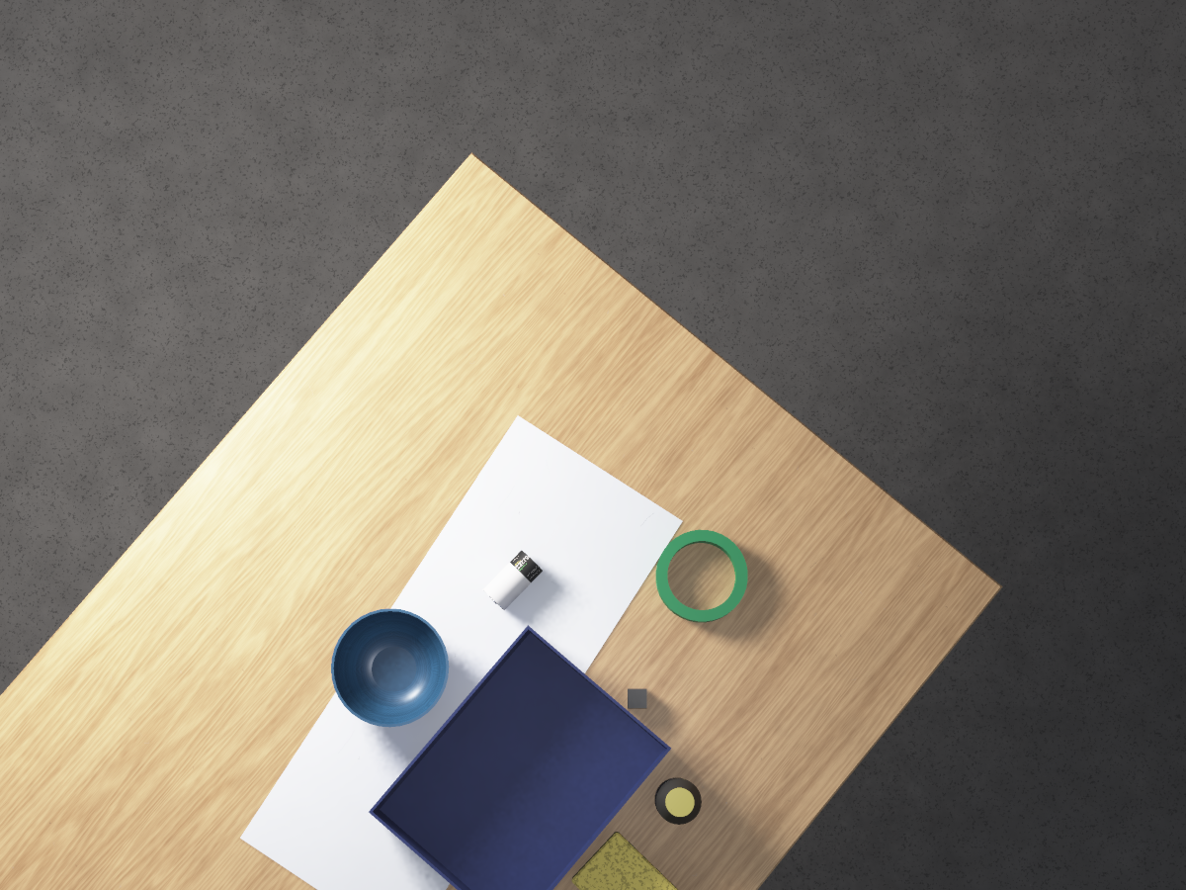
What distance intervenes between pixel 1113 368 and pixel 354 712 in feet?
5.149

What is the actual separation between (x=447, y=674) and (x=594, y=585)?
194mm

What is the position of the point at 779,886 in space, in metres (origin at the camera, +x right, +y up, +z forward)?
(0.284, -0.674, 3.224)

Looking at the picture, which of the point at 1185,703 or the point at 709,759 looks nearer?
the point at 709,759

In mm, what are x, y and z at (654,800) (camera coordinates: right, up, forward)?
(67, -387, 2302)

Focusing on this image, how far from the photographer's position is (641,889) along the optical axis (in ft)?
7.425

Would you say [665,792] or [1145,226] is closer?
[665,792]

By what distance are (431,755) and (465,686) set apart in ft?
0.271

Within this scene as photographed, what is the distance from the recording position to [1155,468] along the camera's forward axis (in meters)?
3.312

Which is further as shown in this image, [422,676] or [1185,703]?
[1185,703]

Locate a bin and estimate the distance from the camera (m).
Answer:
(520, 774), 2.307 m

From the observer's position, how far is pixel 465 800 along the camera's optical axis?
2.304 m

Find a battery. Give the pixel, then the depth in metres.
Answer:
(512, 579), 2.307 metres

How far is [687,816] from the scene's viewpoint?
2227mm

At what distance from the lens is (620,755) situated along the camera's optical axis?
2.310 meters

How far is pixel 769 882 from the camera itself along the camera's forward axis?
3.225m

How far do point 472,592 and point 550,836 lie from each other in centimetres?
27.9

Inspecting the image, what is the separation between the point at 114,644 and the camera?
2.332 metres

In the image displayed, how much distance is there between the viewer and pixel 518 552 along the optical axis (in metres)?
2.344
